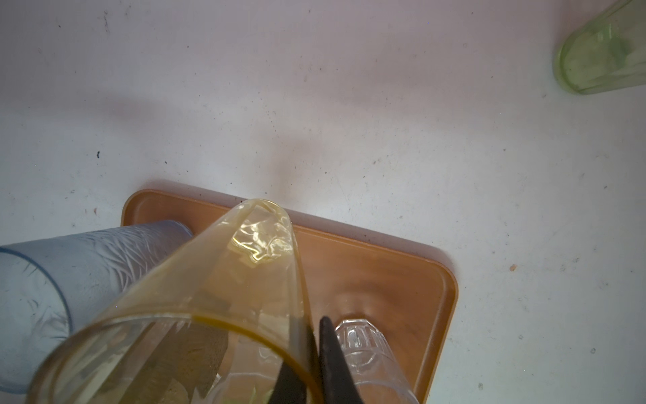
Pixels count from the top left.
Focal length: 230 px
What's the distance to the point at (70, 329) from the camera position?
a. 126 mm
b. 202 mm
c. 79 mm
a
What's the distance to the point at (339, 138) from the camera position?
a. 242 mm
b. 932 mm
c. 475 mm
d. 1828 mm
a
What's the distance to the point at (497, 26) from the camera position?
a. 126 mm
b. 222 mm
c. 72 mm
b
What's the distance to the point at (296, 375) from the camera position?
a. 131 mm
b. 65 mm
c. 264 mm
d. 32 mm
b
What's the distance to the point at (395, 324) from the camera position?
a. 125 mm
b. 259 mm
b
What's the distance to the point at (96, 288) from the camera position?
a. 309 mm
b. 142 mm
b
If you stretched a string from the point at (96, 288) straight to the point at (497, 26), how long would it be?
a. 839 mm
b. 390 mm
b
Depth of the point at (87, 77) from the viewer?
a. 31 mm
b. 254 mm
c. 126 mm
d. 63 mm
b
